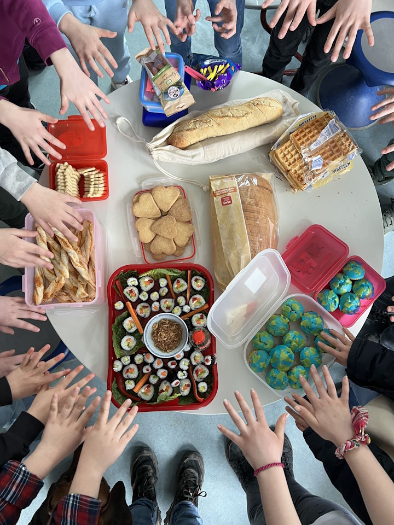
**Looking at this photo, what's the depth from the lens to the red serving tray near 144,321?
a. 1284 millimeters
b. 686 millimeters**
a.

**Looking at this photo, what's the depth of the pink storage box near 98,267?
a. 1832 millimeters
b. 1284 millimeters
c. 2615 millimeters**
b.

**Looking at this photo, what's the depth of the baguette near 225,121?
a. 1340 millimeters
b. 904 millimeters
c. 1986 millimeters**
a.

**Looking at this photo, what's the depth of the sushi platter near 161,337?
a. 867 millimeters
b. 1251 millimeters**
b.

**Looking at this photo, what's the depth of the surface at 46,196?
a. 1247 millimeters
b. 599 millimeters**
a.

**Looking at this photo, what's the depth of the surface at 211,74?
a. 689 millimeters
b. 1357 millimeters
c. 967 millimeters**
b.

